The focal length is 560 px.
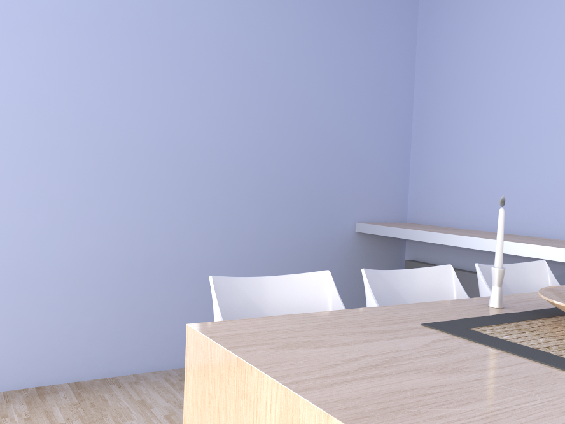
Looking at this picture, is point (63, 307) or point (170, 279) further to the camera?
point (170, 279)

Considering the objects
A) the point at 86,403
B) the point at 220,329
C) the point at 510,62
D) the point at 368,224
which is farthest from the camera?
the point at 368,224

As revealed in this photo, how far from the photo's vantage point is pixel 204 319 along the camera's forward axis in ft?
10.7

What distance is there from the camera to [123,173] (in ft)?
9.77

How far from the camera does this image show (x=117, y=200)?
9.75ft

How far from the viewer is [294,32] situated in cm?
347

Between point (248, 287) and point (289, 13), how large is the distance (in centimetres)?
221

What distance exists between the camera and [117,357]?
9.91ft

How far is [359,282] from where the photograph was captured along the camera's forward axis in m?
3.86

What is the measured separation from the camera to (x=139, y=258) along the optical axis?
120 inches

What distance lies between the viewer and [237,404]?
1144 mm

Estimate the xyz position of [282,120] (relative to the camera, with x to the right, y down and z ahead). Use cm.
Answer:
(0, -56, 346)

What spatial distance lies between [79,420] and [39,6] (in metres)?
1.96

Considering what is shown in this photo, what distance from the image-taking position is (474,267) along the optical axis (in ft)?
11.6

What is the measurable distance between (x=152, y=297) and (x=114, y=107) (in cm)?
105

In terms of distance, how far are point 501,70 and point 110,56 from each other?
2.24 m

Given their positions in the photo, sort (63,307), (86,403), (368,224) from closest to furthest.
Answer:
(86,403)
(63,307)
(368,224)

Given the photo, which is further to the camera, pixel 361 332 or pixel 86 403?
pixel 86 403

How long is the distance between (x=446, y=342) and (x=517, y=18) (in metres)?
2.62

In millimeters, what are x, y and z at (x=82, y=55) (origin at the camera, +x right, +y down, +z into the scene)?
(-1015, -795, 2831)

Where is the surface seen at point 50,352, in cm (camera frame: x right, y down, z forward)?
(-118, 71, 284)

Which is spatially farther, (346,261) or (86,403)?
(346,261)

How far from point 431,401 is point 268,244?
2540 mm
